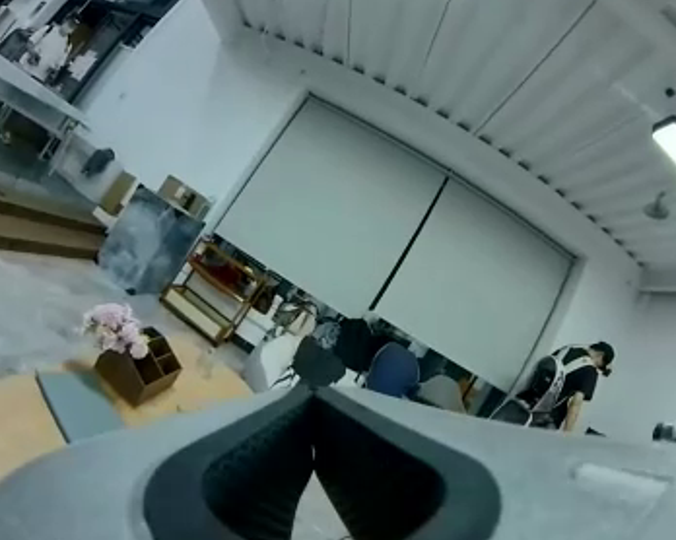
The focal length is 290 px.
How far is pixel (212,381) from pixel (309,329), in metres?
1.667 metres
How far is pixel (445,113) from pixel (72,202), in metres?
3.794 metres
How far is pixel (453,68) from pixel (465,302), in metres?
2.175 metres
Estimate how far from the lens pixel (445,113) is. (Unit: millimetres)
2598 millimetres
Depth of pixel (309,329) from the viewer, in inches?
104.3 inches
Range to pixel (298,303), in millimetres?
2763 millimetres
